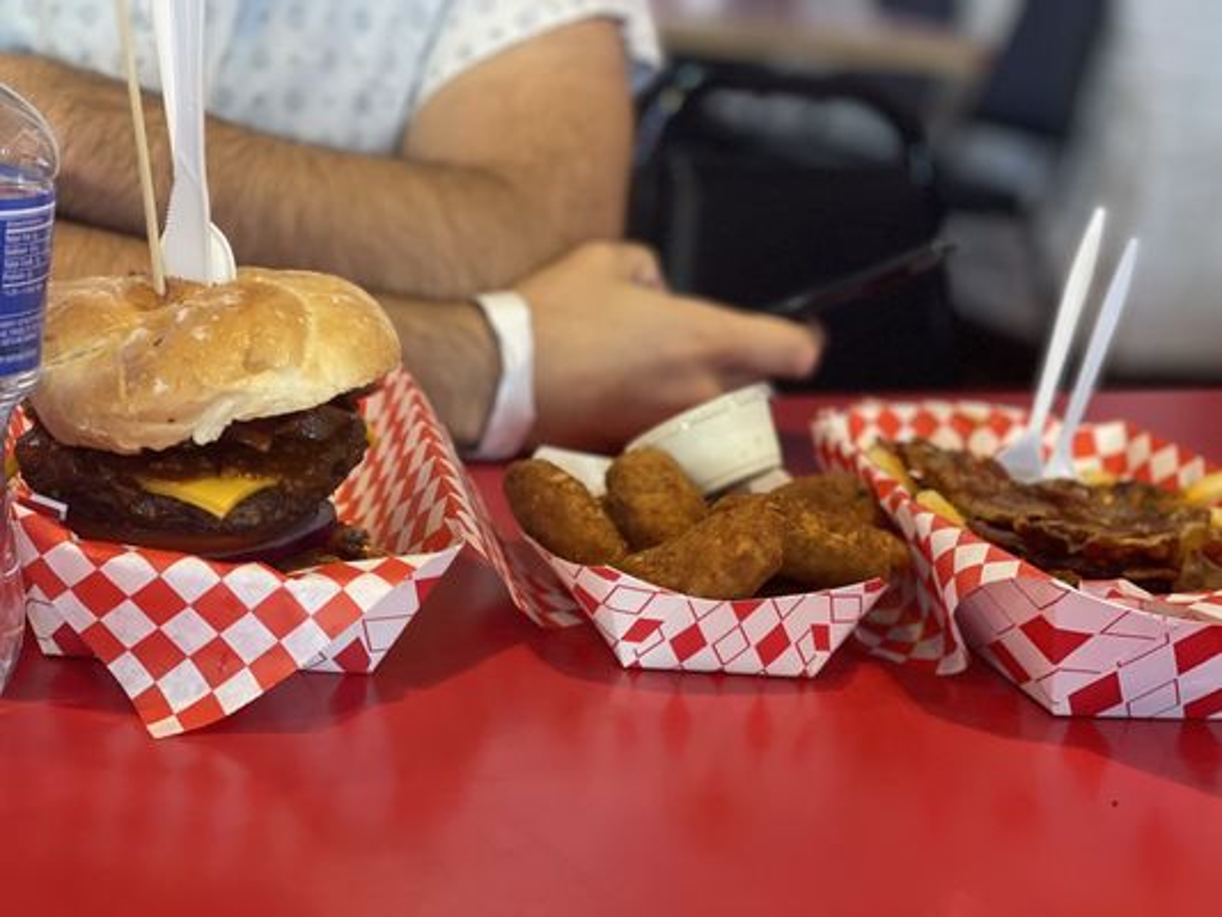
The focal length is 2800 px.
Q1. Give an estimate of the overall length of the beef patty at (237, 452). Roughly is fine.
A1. 12 cm.

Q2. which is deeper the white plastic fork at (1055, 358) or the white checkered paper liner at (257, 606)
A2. The white plastic fork.

